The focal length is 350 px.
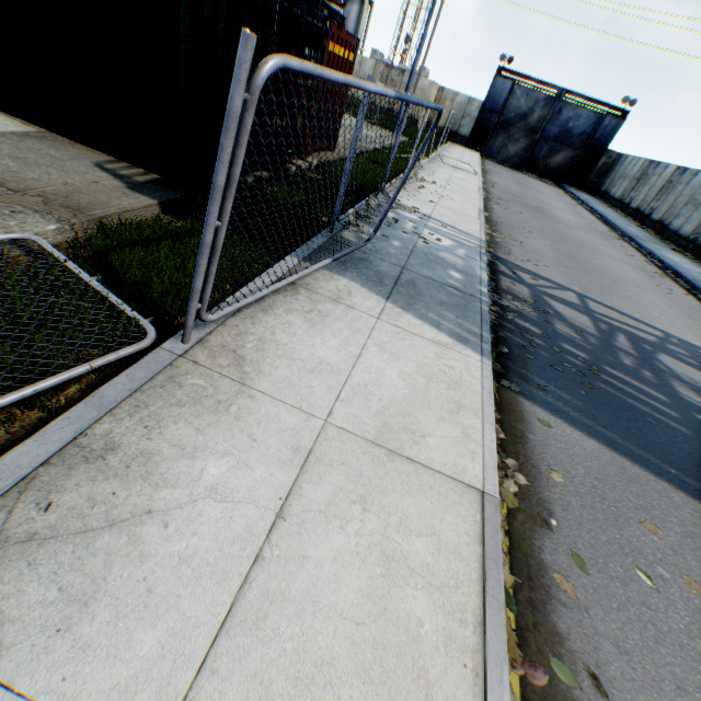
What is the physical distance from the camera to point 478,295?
5.75 m

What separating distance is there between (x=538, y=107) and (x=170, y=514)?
128 feet

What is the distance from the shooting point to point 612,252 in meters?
13.3

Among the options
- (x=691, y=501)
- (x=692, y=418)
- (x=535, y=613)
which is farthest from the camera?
(x=692, y=418)

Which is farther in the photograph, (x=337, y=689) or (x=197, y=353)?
(x=197, y=353)

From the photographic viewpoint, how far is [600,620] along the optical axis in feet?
7.88

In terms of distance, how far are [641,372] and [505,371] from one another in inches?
115

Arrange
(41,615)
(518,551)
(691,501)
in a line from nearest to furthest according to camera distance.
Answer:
(41,615) < (518,551) < (691,501)

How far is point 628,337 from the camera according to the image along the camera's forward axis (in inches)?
265

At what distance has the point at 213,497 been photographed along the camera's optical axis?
2.12m

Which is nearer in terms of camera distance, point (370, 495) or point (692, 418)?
point (370, 495)

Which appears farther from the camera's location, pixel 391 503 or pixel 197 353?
pixel 197 353

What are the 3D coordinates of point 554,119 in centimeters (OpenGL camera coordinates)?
(1738, 1961, -2981)

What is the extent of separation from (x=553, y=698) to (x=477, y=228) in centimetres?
925

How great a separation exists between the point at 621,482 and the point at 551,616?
74.4 inches

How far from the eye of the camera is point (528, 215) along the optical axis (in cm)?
1445

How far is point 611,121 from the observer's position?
1131 inches

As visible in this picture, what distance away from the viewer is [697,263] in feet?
52.3

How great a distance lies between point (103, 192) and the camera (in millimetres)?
4844

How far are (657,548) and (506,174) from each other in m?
28.1

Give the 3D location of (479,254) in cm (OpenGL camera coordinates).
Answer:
(276, 206, -752)

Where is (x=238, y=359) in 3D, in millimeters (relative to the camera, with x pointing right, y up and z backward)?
(-984, -82, -3072)

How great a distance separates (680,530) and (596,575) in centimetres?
134
